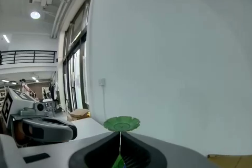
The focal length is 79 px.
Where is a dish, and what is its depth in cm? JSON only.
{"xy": [121, 123], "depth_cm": 39.7}
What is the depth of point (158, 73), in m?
0.51
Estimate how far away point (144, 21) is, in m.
0.50
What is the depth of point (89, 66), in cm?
109.5
